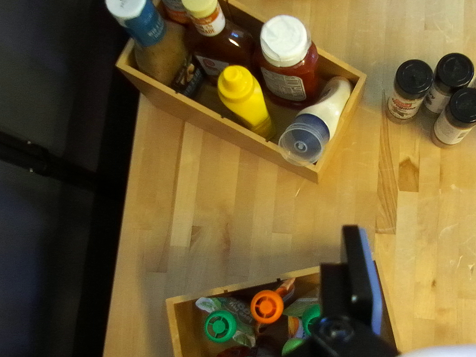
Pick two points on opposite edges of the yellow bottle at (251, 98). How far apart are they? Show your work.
True size: about 3.9 cm
Endpoints: (235, 113), (261, 91)
Size in the image = sqrt((261 - 235)^2 + (113 - 91)^2) = 34 px
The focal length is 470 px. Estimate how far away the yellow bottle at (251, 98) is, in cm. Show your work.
Distance = focal length * true size / size in the image = 470 * 3.9 / 34 = 53.9 cm
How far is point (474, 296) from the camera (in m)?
0.61
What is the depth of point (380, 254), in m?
0.63
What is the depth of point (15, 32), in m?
0.66
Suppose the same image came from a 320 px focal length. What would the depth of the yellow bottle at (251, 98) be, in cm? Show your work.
Distance = focal length * true size / size in the image = 320 * 3.9 / 34 = 36.7 cm
